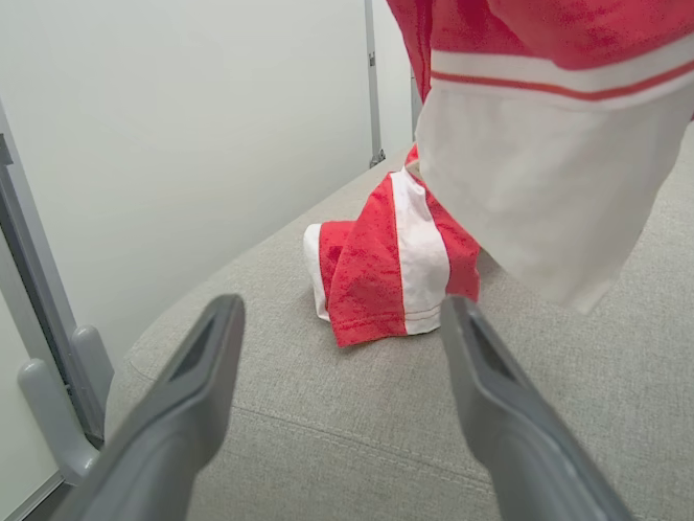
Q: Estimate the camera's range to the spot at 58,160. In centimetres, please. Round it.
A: ~63 cm.
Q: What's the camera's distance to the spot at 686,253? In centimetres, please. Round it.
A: ~44 cm.
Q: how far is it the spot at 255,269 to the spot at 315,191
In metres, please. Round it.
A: ~0.72 m.
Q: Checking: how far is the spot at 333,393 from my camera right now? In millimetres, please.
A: ~352 mm.
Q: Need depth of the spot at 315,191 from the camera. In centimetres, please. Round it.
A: ~122 cm.
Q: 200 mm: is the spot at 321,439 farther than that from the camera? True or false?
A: True.
